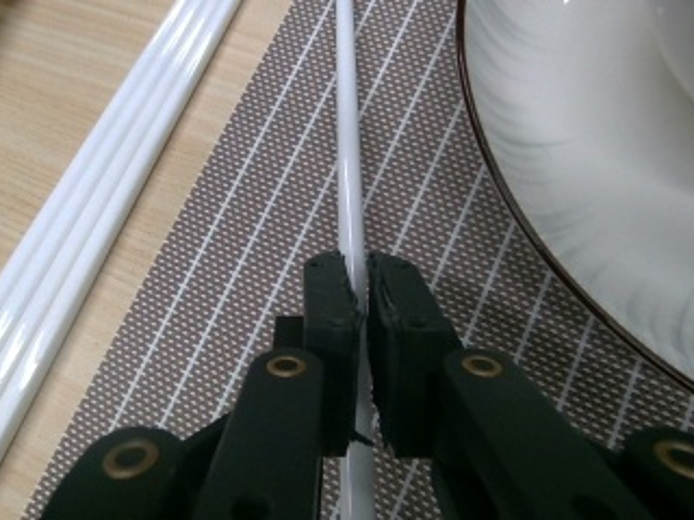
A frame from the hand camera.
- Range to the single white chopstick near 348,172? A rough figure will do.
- 5 inches
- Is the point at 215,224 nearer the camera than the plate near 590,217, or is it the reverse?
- The plate near 590,217
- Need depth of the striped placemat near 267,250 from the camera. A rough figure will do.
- 5 inches
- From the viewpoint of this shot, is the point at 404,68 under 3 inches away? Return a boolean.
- False
